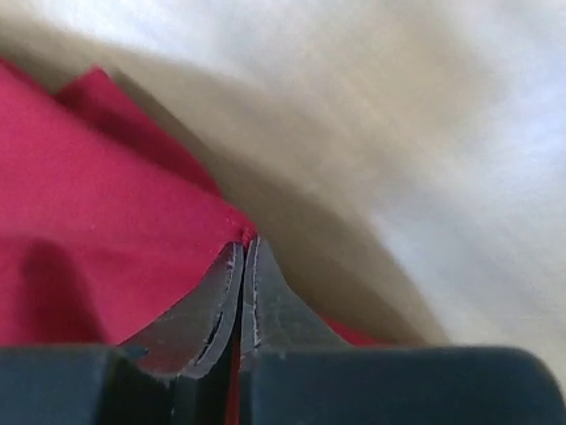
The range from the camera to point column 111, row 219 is 0.173 m.
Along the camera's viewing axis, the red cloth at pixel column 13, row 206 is 0.178 m out.
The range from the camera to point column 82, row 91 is 0.189 m.
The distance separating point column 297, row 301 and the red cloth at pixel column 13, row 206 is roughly 0.126 m.
